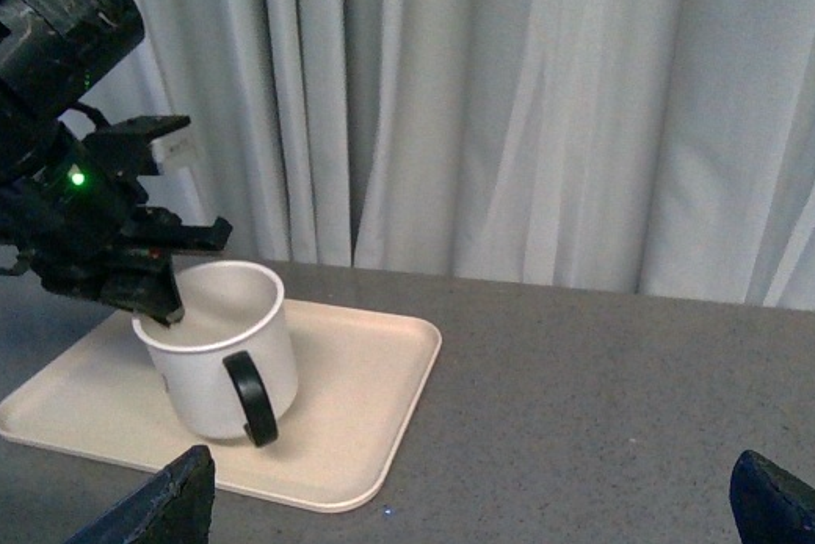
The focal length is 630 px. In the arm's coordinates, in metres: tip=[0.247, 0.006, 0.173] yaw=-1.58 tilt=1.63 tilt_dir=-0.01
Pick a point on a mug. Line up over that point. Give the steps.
Mug: at (220, 351)
Spot straight below the gripper: below the picture
Gap right in the picture: about -0.135 m
Gap up in the picture: about 0.257 m
Picture right, in the arm's axes = (cos(yaw), sin(yaw)) = (cos(-1.58), sin(-1.58)) = (-0.009, -1.000)
Picture up, in the arm's axes = (-sin(yaw), cos(yaw)) = (1.000, -0.009)
Move = gap right * picture right + gap up * picture up = -0.135 * (-0.009, -1.000) + 0.257 * (1.000, -0.009) = (0.258, 0.133) m
New position = tip + move = (0.247, 0.006) + (0.258, 0.133) = (0.505, 0.139) m
Length of the move = sqrt(0.258^2 + 0.133^2) = 0.290 m
Lined up before the move (within 0.02 m)? 0.290 >= 0.02, so no
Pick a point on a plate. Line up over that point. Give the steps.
Plate: at (344, 414)
Spot straight below the gripper: below the picture
Gap right in the picture: about -0.073 m
Gap up in the picture: about 0.321 m
Picture right, in the arm's axes = (cos(yaw), sin(yaw)) = (cos(-1.58), sin(-1.58)) = (-0.009, -1.000)
Picture up, in the arm's axes = (-sin(yaw), cos(yaw)) = (1.000, -0.009)
Move = gap right * picture right + gap up * picture up = -0.073 * (-0.009, -1.000) + 0.321 * (1.000, -0.009) = (0.322, 0.070) m
New position = tip + move = (0.247, 0.006) + (0.322, 0.070) = (0.569, 0.076) m
Length of the move = sqrt(0.322^2 + 0.070^2) = 0.330 m
Lined up before the move (within 0.02 m)? 0.330 >= 0.02, so no
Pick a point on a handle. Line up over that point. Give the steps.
Handle: at (253, 398)
Spot straight below the gripper: below the picture
Gap right in the picture: about -0.115 m
Gap up in the picture: about 0.243 m
Picture right, in the arm's axes = (cos(yaw), sin(yaw)) = (cos(-1.58), sin(-1.58)) = (-0.009, -1.000)
Picture up, in the arm's axes = (-sin(yaw), cos(yaw)) = (1.000, -0.009)
Move = gap right * picture right + gap up * picture up = -0.115 * (-0.009, -1.000) + 0.243 * (1.000, -0.009) = (0.244, 0.113) m
New position = tip + move = (0.247, 0.006) + (0.244, 0.113) = (0.491, 0.119) m
Length of the move = sqrt(0.244^2 + 0.113^2) = 0.269 m
Lined up before the move (within 0.02 m)? 0.269 >= 0.02, so no
